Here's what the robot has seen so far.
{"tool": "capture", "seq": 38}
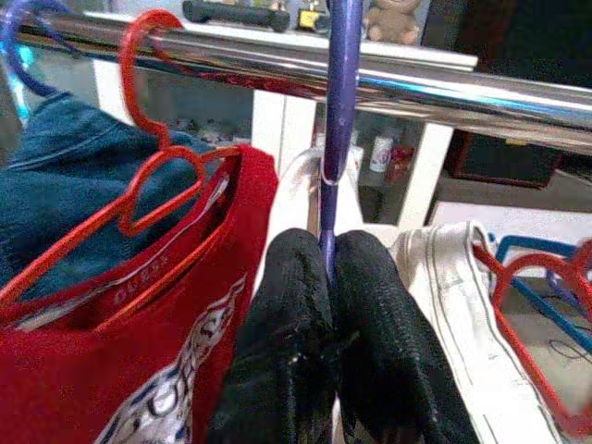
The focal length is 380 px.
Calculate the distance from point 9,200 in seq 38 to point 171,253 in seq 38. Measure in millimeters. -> 88 mm.
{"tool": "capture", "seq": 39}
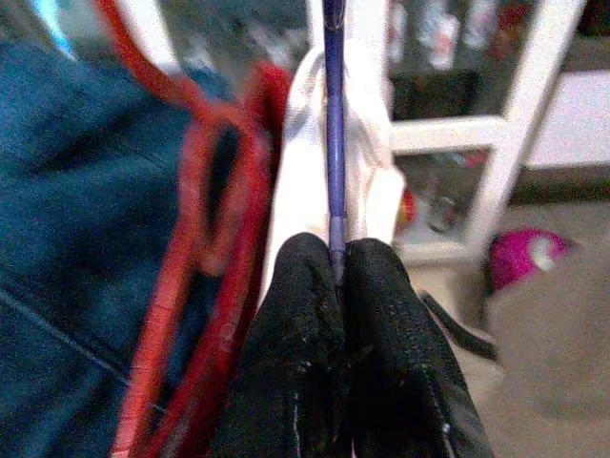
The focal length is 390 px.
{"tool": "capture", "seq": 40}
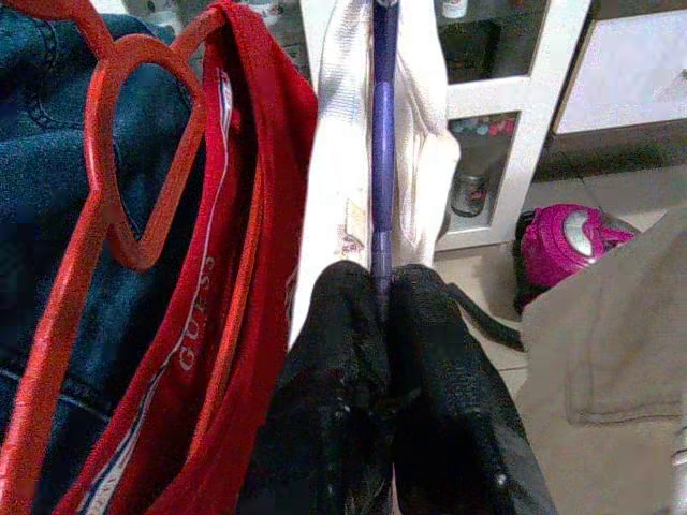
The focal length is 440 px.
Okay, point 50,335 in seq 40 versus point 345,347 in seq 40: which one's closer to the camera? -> Point 345,347 in seq 40.
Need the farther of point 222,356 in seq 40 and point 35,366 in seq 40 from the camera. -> Point 222,356 in seq 40.
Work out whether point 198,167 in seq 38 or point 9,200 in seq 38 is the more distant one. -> Point 198,167 in seq 38.
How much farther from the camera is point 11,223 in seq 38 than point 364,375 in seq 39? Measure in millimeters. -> 125 mm.
